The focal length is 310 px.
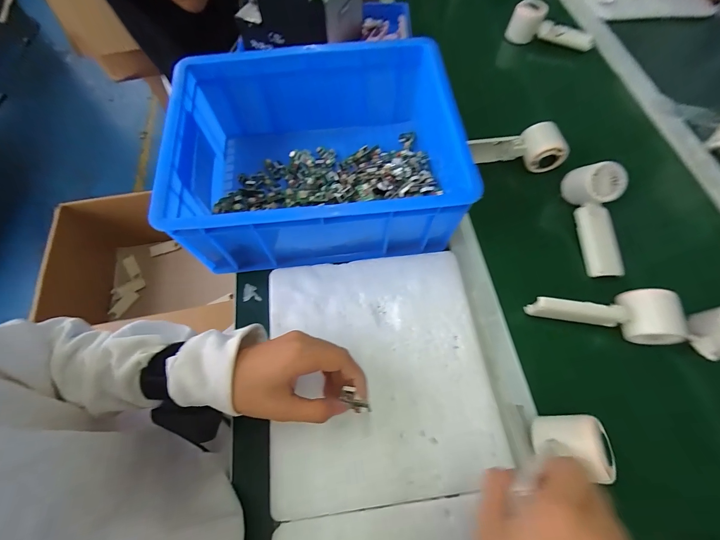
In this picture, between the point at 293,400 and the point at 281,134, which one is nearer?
the point at 293,400

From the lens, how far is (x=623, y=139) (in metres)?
0.683

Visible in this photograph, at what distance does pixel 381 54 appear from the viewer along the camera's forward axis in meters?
0.413

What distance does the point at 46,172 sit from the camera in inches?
58.53

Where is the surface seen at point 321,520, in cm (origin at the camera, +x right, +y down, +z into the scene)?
(-3.8, 24.6, 30.6)

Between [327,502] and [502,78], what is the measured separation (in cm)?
86.0

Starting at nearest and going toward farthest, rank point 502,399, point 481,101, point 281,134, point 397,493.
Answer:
point 397,493 < point 502,399 < point 281,134 < point 481,101

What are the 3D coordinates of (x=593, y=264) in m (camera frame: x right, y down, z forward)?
(0.319, -0.008, 0.426)

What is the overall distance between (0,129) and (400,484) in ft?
7.147

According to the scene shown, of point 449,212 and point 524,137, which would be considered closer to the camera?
point 449,212

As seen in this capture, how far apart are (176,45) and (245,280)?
635mm

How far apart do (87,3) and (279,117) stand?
0.920 m

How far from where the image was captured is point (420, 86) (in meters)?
0.471

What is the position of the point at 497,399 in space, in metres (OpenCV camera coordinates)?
(0.156, 0.147, 0.355)

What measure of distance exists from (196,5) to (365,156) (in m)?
0.576

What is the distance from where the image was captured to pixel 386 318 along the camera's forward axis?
1.277 feet

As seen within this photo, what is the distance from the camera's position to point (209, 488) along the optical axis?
0.304 m

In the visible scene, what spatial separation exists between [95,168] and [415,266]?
73.41 inches

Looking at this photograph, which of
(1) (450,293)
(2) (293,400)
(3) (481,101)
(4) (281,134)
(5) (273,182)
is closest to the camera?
(2) (293,400)

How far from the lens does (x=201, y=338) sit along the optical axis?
0.295m

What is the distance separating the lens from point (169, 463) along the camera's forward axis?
0.313 m

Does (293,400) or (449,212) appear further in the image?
(449,212)

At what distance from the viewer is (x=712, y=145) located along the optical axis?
0.527 meters
